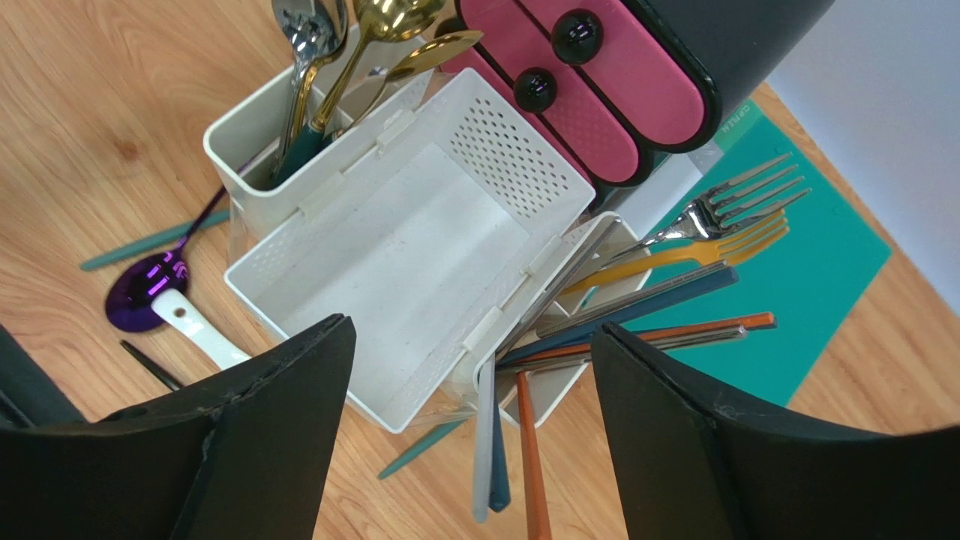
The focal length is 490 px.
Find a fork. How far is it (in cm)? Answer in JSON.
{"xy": [705, 222], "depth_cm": 25.8}
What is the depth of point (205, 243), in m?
0.333
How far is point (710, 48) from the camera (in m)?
0.270
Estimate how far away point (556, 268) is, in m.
0.257
